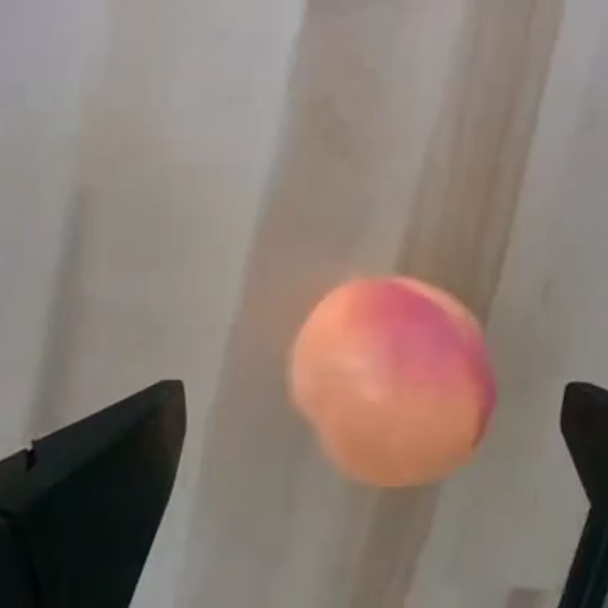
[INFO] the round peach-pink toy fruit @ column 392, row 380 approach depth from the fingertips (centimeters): 3.7
